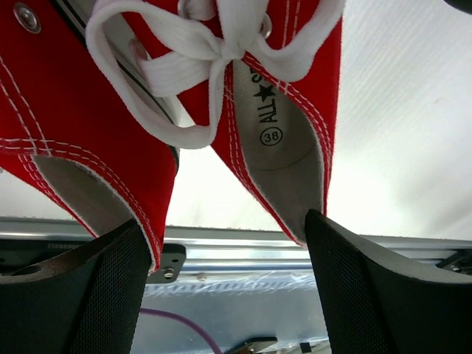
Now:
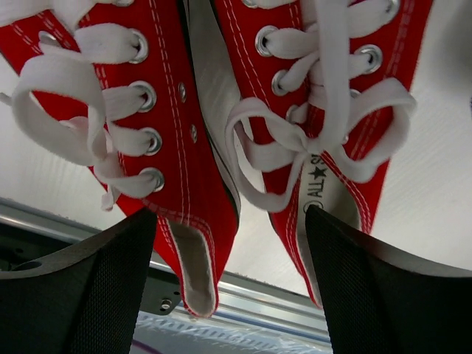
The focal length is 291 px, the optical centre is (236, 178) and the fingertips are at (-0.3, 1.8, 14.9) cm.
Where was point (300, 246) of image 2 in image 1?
[257, 182]
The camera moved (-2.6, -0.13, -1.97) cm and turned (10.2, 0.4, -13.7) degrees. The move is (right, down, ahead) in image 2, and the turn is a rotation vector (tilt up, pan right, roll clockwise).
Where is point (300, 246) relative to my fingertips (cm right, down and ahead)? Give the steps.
In image 1: (257, 182)
Lens distortion: small
With the camera's turn undone = (257, 182) rotated by (-10.2, -0.4, 13.7) degrees = (248, 239)
Parallax in x = 248 - 300 = -52 px
Pixels from centre = 248 - 236 = 12 px
Depth = (focal length * move right - pixels from centre * move ahead) / parallax = (291 * (-2.6) - 12 * (-1.97)) / (-52) = (-756.6 - (-23.64)) / (-52) = -732.96 / (-52) = 14.1 cm
Right of the camera = (x - centre x) * depth / focal length = (300 - 236) * 14.1 / 291 = 3.1 cm
Down from the camera = (y - centre y) * depth / focal length = (246 - 178) * 14.1 / 291 = 3.3 cm
Offset = (right, down, depth) - fingertips = (3.1, 3.3, 14.1) - (-0.3, 1.8, 14.9) = (3.4, 1.5, -0.8) cm
Would closing now pinch that exact spot? maybe
